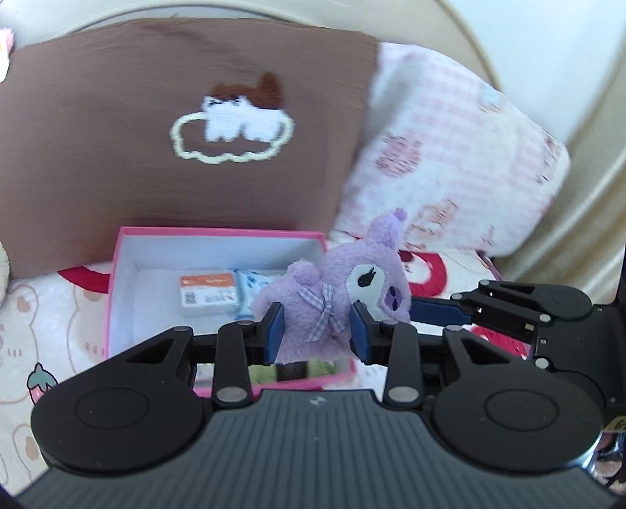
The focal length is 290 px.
The pink gingham pillow at <450, 156> is how far from the camera?
18.2 inches.
distance camera the small purple plush at <332, 289>
6.2 inches.
So how far is the pink gingham pillow at <450, 156> from the small purple plush at <332, 289>?
16.5 inches.
